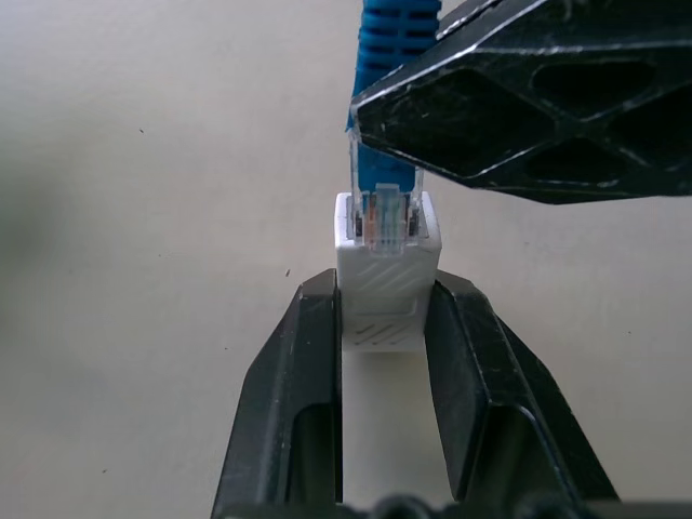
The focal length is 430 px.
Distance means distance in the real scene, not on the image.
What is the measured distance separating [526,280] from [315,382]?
78 mm

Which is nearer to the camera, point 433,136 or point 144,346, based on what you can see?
point 433,136

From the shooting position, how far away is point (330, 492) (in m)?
0.06

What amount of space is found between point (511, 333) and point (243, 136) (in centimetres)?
10.1

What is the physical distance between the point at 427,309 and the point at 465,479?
33mm

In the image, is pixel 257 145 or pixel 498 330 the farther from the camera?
pixel 257 145

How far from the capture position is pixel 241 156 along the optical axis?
0.13m

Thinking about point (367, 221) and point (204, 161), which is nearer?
point (367, 221)

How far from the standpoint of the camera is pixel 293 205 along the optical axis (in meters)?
0.12

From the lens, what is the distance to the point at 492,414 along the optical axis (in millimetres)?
60

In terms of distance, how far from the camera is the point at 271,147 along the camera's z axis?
0.13 meters

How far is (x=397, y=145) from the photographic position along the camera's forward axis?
65 mm

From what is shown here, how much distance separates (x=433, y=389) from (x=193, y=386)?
0.06 meters

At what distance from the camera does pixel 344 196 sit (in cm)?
8.6

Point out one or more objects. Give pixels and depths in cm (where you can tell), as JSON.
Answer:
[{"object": "white coupler", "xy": [387, 283], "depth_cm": 8.5}, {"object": "blue cable", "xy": [389, 42]}]

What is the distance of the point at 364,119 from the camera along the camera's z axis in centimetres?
6.4

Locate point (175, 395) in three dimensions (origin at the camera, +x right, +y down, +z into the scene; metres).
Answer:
(-0.041, 0.032, 0.102)

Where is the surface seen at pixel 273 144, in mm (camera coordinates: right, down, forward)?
(-23, -37, 133)
